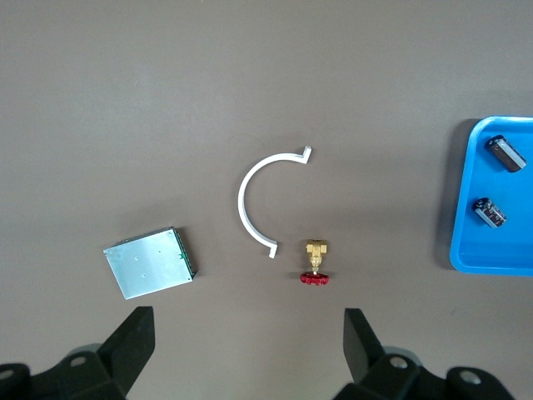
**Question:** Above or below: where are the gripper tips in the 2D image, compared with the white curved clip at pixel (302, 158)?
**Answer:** Below

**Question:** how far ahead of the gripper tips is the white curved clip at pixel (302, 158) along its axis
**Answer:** Around 36.8 cm

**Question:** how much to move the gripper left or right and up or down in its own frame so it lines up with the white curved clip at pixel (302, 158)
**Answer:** 6.4 cm to the right and 10.3 cm up

